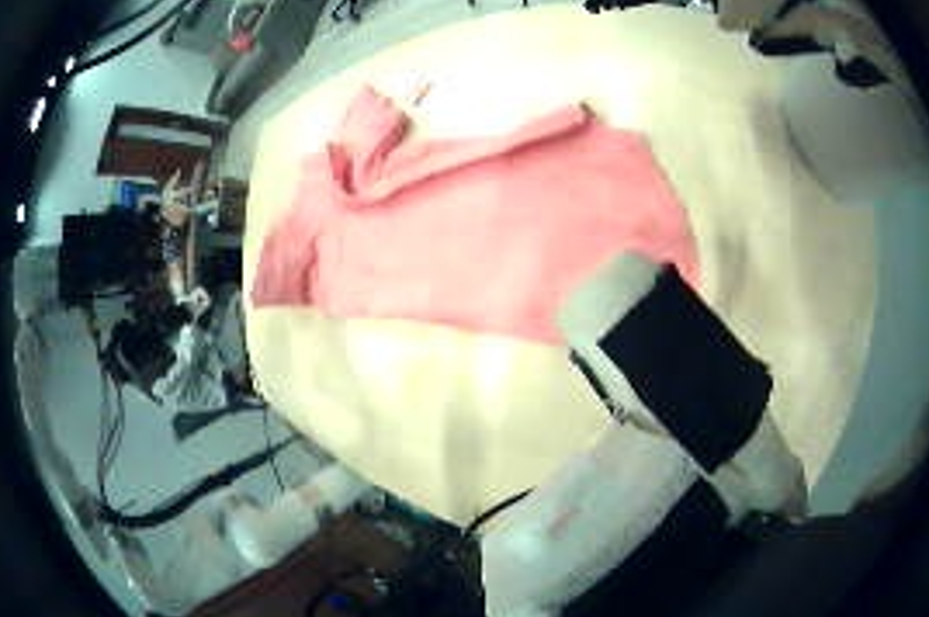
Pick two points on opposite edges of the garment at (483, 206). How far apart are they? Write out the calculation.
True span ≈ 19.7 cm
Endpoints: (468, 328), (493, 135)
Span in pixels = √((493 - 468)² + (328 - 135)²) = 195 px
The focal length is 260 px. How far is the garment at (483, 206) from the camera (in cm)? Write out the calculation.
Distance = focal length · true span / span in pixels = 260 · 19.7 / 195 = 26.3 cm
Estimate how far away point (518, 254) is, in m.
0.26
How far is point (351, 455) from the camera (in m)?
0.41
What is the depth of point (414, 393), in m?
0.33
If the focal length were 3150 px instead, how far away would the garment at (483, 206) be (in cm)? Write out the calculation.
Distance = focal length · true span / span in pixels = 3150 · 19.7 / 195 = 318.2 cm
